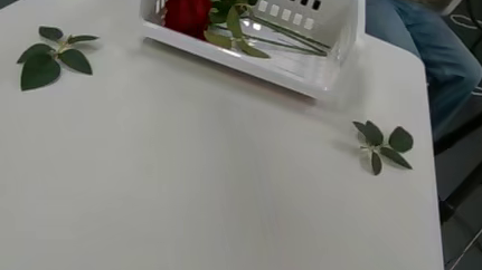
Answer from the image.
If the robot picked up the broad leaf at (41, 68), would it need to carry it left or right to reach the red flower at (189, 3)?
Right
Robot gripper fingers open to 0.9 inches: is the broad leaf narrow enough to fit between them? (Y/N)
N
Tell me whether the red flower needs to go down or up in the image to reach the broad leaf.
Down
